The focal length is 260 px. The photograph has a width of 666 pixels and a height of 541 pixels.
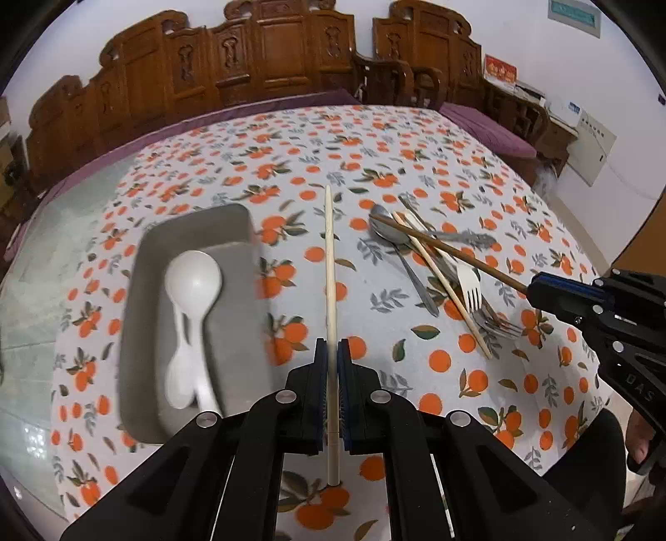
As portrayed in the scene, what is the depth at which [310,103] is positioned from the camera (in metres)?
0.875

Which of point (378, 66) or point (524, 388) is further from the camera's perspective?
point (378, 66)

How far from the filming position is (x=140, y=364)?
0.161m

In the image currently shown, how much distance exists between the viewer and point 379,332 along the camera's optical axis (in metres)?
0.215

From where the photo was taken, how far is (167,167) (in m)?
0.388

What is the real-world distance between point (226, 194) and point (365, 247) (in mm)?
209

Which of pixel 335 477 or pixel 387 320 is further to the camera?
pixel 387 320

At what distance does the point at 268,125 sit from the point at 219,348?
1.603ft

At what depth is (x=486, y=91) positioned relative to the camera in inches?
38.27

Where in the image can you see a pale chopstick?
(329,266)

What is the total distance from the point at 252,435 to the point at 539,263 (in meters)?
0.378

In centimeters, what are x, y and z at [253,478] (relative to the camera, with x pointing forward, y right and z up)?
(4.6, -1.9, -4.7)

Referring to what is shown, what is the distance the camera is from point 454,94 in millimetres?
1042

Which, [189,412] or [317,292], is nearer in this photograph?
[189,412]

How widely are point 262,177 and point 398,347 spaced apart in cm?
29.9

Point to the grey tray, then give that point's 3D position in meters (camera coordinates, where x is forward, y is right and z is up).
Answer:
(138, 300), at (0.183, -0.176, -0.015)

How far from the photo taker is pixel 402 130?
47.2cm

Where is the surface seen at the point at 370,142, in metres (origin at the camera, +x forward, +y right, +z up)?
(0.421, 0.071, 0.263)

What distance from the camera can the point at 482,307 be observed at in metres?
0.227
